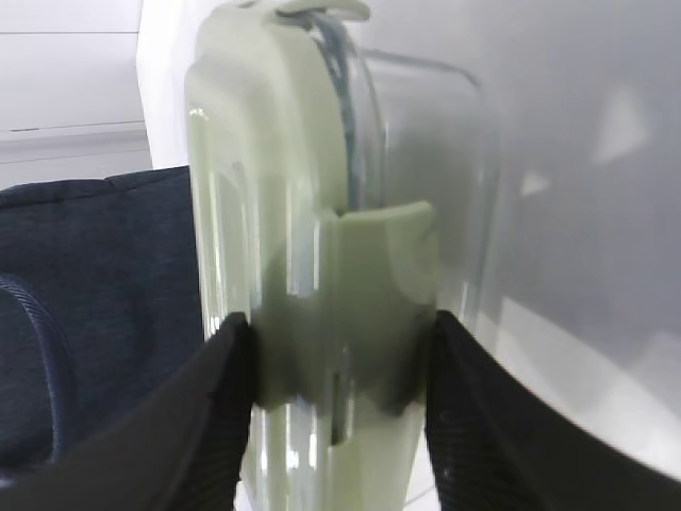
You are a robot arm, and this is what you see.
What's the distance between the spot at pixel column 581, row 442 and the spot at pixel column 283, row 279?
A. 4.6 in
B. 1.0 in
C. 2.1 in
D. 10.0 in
C

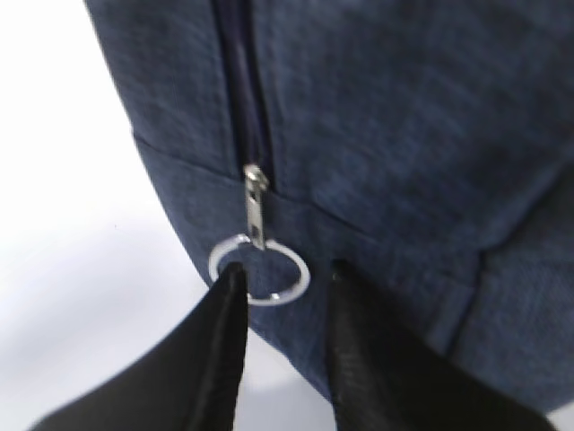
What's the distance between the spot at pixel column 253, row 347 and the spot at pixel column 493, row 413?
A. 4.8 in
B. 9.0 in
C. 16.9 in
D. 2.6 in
A

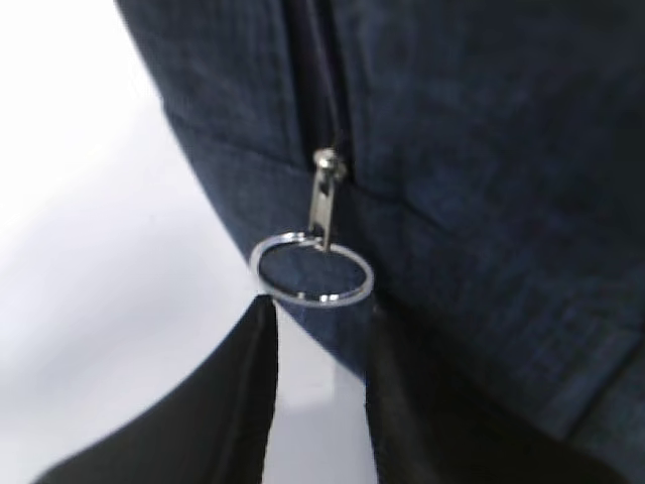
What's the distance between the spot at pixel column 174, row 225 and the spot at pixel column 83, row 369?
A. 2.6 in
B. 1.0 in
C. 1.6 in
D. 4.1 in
A

